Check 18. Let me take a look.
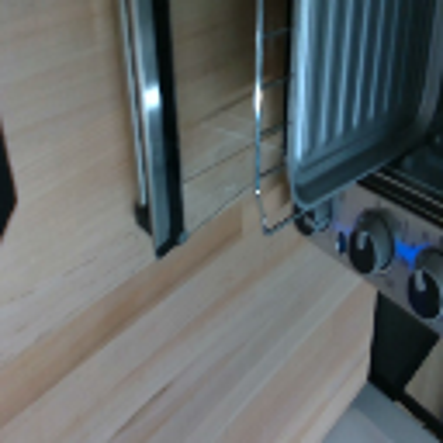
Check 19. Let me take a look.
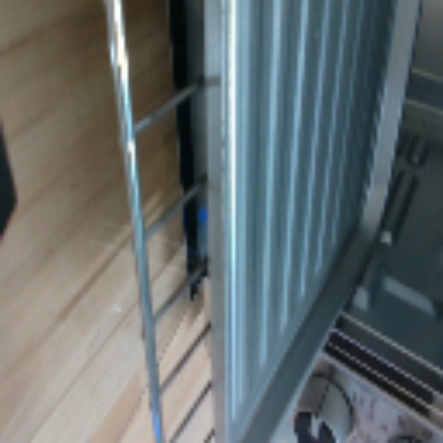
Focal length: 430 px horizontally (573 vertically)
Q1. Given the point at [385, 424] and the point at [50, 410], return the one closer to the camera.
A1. The point at [50, 410] is the nearer one.

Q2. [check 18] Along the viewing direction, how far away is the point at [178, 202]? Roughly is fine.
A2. 34 centimetres from the camera.

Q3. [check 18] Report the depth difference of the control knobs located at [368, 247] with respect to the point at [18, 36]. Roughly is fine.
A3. The control knobs located at [368, 247] sit 11 centimetres further back.

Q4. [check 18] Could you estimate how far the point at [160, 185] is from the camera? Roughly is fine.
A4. It's 33 centimetres away.

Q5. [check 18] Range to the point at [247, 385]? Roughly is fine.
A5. The point at [247, 385] sits about 54 centimetres away.

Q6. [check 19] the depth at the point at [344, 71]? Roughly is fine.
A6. 22 centimetres or so.

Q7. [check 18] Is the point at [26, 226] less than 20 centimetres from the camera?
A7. no

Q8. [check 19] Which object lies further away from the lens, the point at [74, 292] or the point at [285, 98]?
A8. It would be the point at [74, 292].

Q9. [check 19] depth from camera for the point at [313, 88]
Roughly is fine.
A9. Approximately 19 centimetres.

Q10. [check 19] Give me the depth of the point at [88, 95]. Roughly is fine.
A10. Roughly 20 centimetres from the viewpoint.

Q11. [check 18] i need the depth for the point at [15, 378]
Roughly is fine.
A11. That's 33 centimetres.

